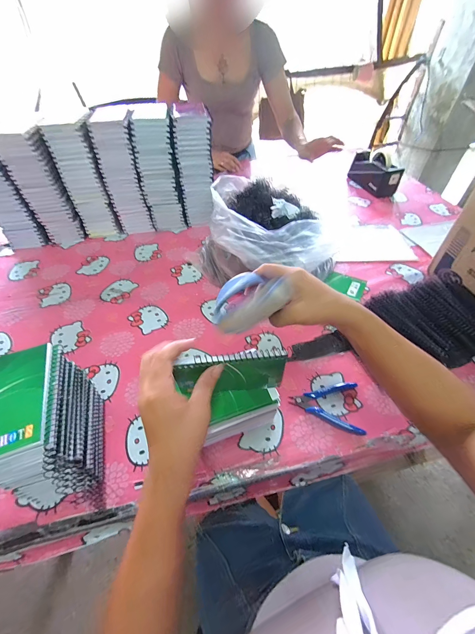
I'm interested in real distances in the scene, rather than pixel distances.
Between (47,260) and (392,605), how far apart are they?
912 millimetres

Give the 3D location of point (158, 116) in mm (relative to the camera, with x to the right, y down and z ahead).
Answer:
(-197, -501, 674)

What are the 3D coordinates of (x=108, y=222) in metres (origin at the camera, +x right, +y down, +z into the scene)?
(-0.380, -0.276, 0.791)

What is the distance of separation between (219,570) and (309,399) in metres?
0.312

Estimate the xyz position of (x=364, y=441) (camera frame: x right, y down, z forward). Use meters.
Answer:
(0.197, 0.193, 0.416)

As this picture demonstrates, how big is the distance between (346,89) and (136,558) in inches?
90.04

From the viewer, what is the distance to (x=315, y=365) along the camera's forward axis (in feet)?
1.678

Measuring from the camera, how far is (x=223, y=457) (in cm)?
40.9

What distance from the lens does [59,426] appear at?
30.6cm

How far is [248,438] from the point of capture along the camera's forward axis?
427mm

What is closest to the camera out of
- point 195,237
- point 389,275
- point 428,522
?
point 389,275

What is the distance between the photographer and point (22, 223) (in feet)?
2.383

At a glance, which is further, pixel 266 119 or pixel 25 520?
pixel 266 119

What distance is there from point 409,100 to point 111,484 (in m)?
2.659

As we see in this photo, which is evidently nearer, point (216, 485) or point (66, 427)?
point (66, 427)

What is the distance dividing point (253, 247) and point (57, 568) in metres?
1.374

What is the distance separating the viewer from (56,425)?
0.976 feet

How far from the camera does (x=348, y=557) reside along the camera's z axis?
242mm

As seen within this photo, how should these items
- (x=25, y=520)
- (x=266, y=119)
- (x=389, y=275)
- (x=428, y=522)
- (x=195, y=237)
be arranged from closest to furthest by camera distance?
1. (x=25, y=520)
2. (x=389, y=275)
3. (x=195, y=237)
4. (x=428, y=522)
5. (x=266, y=119)

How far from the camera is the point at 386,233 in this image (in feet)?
2.674

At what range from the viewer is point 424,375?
1.001ft

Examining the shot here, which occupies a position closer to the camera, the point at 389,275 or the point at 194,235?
the point at 389,275

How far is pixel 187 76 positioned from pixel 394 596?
4.503 ft
